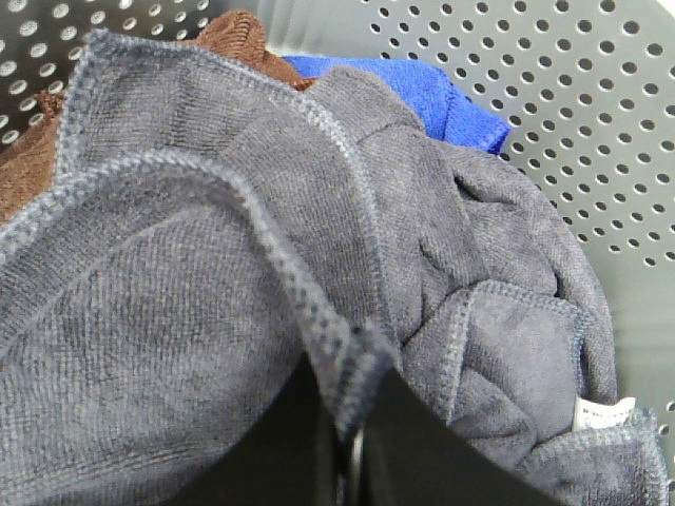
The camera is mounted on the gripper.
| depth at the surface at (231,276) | 12.9 cm |
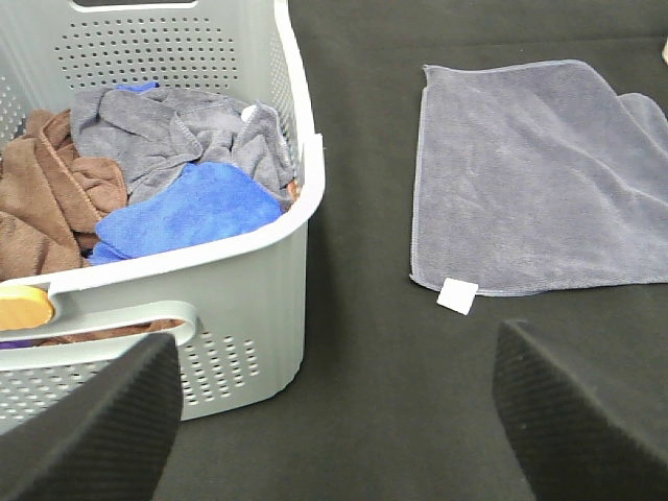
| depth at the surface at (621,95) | 64.4 cm |
